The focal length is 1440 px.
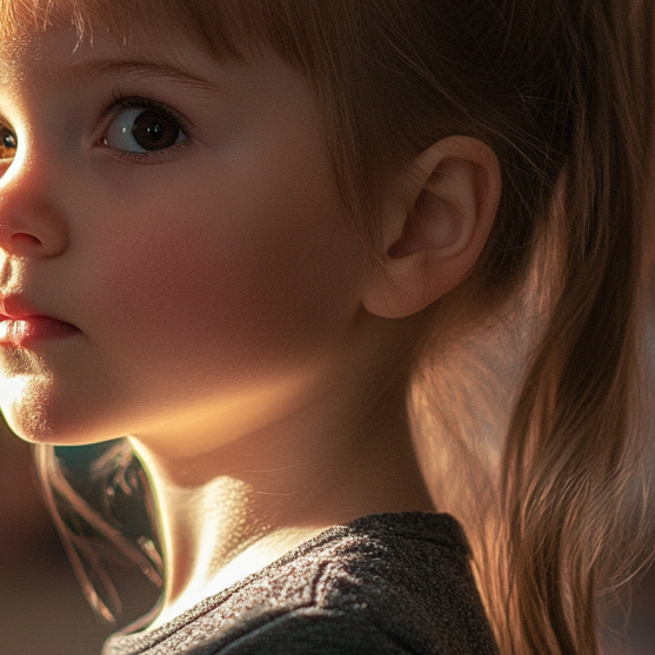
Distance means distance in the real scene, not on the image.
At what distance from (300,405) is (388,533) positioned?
0.20 feet

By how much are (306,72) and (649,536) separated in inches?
10.5

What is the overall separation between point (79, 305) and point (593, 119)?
0.70 feet

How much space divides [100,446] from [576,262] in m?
1.39

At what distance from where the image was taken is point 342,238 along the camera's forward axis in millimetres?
516

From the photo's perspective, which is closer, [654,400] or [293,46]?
[293,46]

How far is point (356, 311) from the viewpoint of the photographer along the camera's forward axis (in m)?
0.54

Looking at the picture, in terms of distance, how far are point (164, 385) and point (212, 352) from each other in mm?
21

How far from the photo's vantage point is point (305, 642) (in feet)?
1.48

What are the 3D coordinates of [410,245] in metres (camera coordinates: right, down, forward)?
(0.03, -0.03, 0.54)

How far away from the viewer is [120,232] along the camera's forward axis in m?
0.49

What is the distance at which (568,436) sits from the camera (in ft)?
1.85

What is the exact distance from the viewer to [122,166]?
0.49m

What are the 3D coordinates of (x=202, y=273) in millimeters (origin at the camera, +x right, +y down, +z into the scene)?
(-43, -18, 490)

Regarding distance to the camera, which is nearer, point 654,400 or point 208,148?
point 208,148

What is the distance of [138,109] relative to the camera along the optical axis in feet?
1.63

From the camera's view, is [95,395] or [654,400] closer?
[95,395]

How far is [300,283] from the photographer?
1.68ft

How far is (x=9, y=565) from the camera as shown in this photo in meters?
2.08

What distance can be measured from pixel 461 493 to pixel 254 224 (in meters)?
0.23

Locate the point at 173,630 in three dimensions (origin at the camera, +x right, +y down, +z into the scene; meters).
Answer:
(-0.06, 0.11, 0.54)
